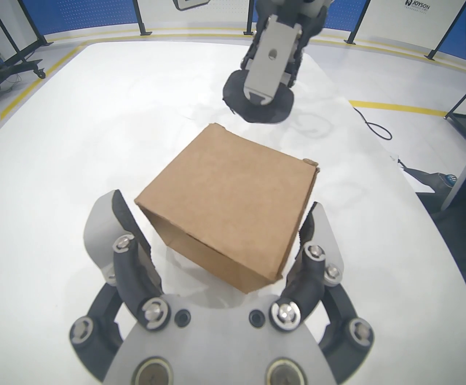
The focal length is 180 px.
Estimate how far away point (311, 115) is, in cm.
29.2
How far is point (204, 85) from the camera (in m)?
0.324
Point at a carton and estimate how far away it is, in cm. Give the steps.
Location: (230, 205)
Endpoints: (154, 178), (296, 234)
Size in pixels = √((296 − 154)² + (234 − 178)²) = 153 px
Real size ≈ 8.1 cm
Depth = focal length × real size ÷ size in pixels = 180 × 8.1 ÷ 153 = 9.5 cm
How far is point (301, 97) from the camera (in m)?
0.323
